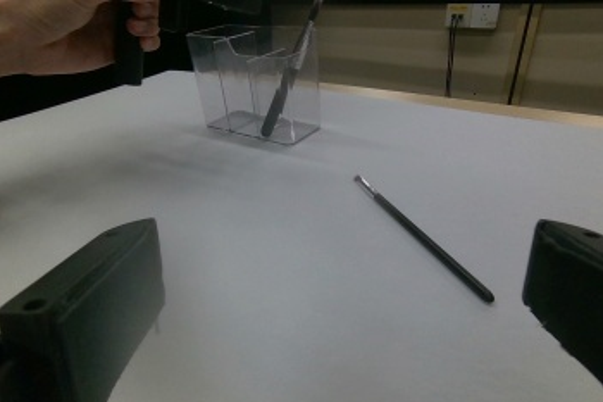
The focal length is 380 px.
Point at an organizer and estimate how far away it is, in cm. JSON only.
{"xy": [245, 57], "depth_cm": 34.4}
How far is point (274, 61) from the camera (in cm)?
32.9
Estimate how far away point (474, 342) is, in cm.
17.5
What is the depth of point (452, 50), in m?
1.378
